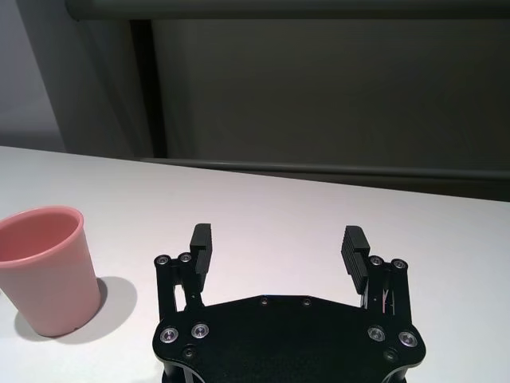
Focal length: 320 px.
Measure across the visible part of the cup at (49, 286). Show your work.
Real size ≈ 10.1 cm
Edge pixels: (32, 210), (61, 336)
Size in pixels = √((61 - 32)² + (336 - 210)²) = 129 px
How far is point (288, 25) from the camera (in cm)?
79.3
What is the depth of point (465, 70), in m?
0.802
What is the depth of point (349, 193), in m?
0.431
